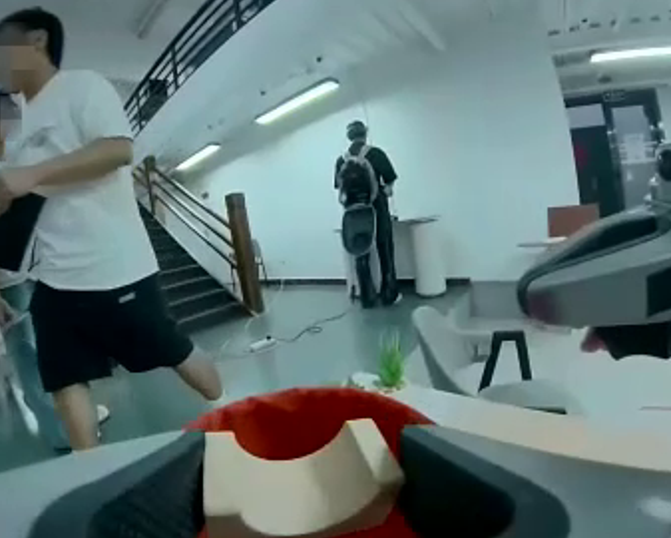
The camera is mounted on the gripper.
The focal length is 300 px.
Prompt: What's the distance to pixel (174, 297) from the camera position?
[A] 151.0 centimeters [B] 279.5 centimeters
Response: [B]

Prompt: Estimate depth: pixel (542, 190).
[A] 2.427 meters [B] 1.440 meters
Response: [A]

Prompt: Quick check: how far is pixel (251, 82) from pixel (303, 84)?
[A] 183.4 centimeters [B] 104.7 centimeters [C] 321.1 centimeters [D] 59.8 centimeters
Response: [D]

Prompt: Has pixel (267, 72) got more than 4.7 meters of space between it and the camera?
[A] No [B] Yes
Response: [A]

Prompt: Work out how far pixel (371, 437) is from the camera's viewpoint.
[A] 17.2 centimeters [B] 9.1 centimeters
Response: [B]

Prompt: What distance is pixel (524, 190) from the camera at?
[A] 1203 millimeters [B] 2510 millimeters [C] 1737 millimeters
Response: [B]

